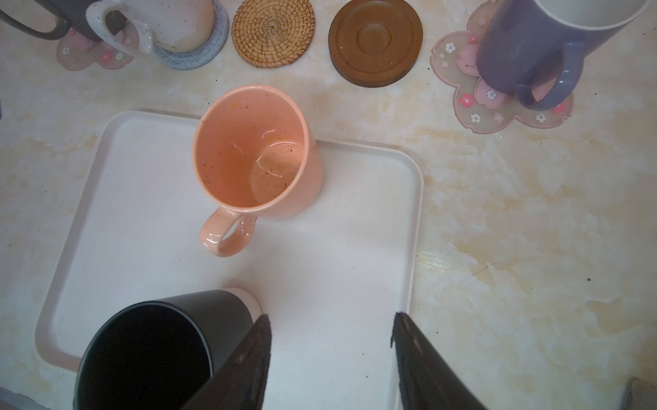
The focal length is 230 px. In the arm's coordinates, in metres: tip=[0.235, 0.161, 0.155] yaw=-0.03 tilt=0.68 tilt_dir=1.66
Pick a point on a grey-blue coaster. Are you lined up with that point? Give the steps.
Grey-blue coaster: at (190, 60)
Spot straight below the gripper: (344, 283)
Gap right in the image ≈ -0.200 m
Gap up in the image ≈ 0.256 m
Image right, in the arm's axes = (cos(yaw), sin(yaw)) = (cos(-0.03), sin(-0.03)) = (1.000, -0.030)
Image up, in the arm's axes = (-sin(yaw), cos(yaw)) = (0.030, 1.000)
Move = gap right * image right + gap up * image up = -0.200 * (1.000, -0.030) + 0.256 * (0.030, 1.000) = (-0.192, 0.262) m
Goal = tip + move = (0.235, 0.161) + (-0.192, 0.262) = (0.043, 0.423) m
Distance to move = sqrt((-0.192)^2 + 0.262^2) = 0.325 m
Lined up (within 0.02 m)? 0.325 >= 0.02, so no
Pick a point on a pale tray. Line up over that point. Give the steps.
Pale tray: at (325, 265)
Spot straight below the gripper: (344, 283)
Gap right in the image ≈ -0.021 m
Gap up in the image ≈ 0.016 m
Image right, in the arm's axes = (cos(yaw), sin(yaw)) = (cos(-0.03), sin(-0.03)) = (1.000, -0.030)
Image up, in the arm's axes = (-sin(yaw), cos(yaw)) = (0.030, 1.000)
Move = gap right * image right + gap up * image up = -0.021 * (1.000, -0.030) + 0.016 * (0.030, 1.000) = (-0.021, 0.017) m
Goal = tip + move = (0.235, 0.161) + (-0.021, 0.017) = (0.214, 0.178) m
Distance to move = sqrt((-0.021)^2 + 0.017^2) = 0.027 m
Lined up before the move (within 0.02 m)? 0.027 >= 0.02, so no
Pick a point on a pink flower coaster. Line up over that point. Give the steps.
Pink flower coaster: at (487, 108)
Spot straight below the gripper: (344, 283)
Gap right in the image ≈ 0.157 m
Gap up in the image ≈ 0.174 m
Image right, in the arm's axes = (cos(yaw), sin(yaw)) = (cos(-0.03), sin(-0.03)) = (1.000, -0.030)
Image up, in the arm's axes = (-sin(yaw), cos(yaw)) = (0.030, 1.000)
Move = gap right * image right + gap up * image up = 0.157 * (1.000, -0.030) + 0.174 * (0.030, 1.000) = (0.162, 0.169) m
Goal = tip + move = (0.235, 0.161) + (0.162, 0.169) = (0.397, 0.330) m
Distance to move = sqrt(0.162^2 + 0.169^2) = 0.234 m
Lined up before the move (within 0.02 m)? 0.234 >= 0.02, so no
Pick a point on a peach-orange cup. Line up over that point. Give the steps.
Peach-orange cup: at (258, 171)
Spot straight below the gripper: (344, 283)
Gap right in the image ≈ -0.093 m
Gap up in the image ≈ 0.109 m
Image right, in the arm's axes = (cos(yaw), sin(yaw)) = (cos(-0.03), sin(-0.03)) = (1.000, -0.030)
Image up, in the arm's axes = (-sin(yaw), cos(yaw)) = (0.030, 1.000)
Move = gap right * image right + gap up * image up = -0.093 * (1.000, -0.030) + 0.109 * (0.030, 1.000) = (-0.090, 0.112) m
Goal = tip + move = (0.235, 0.161) + (-0.090, 0.112) = (0.145, 0.273) m
Distance to move = sqrt((-0.090)^2 + 0.112^2) = 0.144 m
Lined up before the move (within 0.02 m)? 0.144 >= 0.02, so no
